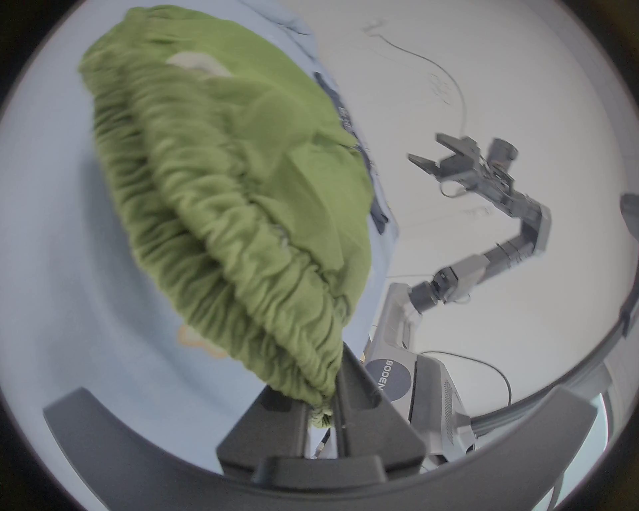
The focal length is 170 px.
Length of the straight line joining pixel (404, 110) and pixel (382, 213) in m? No need to be exact. Just the number.
Answer: 0.69
When you look at this photo, can you tell me which of the two, pixel (405, 381) or pixel (387, 238), is positioned farther away from the camera that took it?
Answer: pixel (387, 238)
what's the real distance pixel (405, 381) to pixel (453, 275)
Use m. No need to be exact. Just the number.
Answer: 0.31
What's nearer the camera in this picture, pixel (414, 302) or pixel (404, 110)?
Answer: pixel (414, 302)
Order pixel (386, 261) and pixel (453, 275) by distance to the camera: which is closest?
Answer: pixel (453, 275)
what is distance of pixel (382, 213) to the camera
Use m. No need to be exact. Just the number.
Answer: 0.55
What's the distance between pixel (387, 238) and pixel (414, 302) in m? No need to be exact. Just the number.
Answer: 0.27
